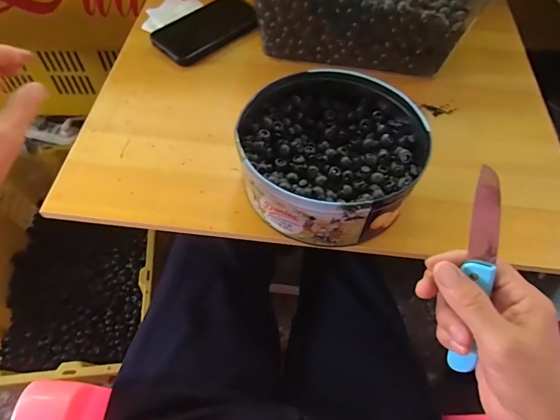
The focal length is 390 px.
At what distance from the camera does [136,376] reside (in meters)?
0.44

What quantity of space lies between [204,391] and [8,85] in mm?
1024

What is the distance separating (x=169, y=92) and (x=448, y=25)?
365 millimetres

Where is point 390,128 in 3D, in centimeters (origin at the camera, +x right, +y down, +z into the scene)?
(12.7, -9.4, 45.0)

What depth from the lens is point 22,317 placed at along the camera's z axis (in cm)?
79.2

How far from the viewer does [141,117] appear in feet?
1.63

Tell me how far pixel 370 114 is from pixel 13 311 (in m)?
0.80

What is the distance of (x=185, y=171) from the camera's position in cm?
45.5

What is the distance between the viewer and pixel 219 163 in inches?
18.18

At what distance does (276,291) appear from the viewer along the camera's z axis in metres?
0.84

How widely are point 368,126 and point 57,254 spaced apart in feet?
2.37

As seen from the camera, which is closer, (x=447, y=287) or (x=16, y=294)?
(x=447, y=287)

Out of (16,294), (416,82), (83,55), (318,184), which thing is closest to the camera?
(318,184)

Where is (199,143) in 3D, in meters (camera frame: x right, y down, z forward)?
(-0.098, -0.080, 0.475)

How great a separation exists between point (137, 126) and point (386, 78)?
13.63 inches

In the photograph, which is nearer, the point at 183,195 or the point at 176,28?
the point at 183,195

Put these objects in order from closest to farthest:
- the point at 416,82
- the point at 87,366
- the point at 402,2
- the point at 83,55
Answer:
the point at 402,2, the point at 416,82, the point at 87,366, the point at 83,55

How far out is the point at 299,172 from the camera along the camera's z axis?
1.383 feet

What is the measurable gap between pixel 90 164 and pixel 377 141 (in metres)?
0.33

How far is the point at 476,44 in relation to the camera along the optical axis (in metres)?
0.57

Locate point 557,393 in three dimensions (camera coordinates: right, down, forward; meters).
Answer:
(0.170, 0.112, 0.239)

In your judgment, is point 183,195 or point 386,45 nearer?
point 183,195

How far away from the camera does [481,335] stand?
256mm
